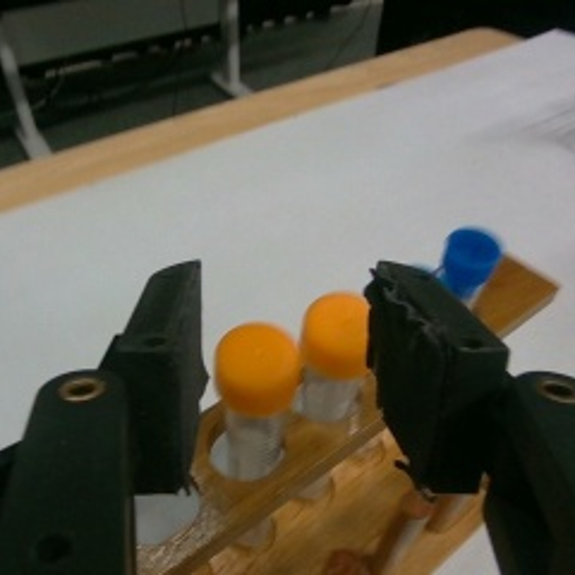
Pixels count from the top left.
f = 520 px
please estimate depth for the orange cap at pixel (255, 353)
[cm]

That's 12.3 centimetres.

How wide should I open the fingers to get around the orange cap at pixel (255, 353)? [cm]

Probably around 2.0 centimetres.

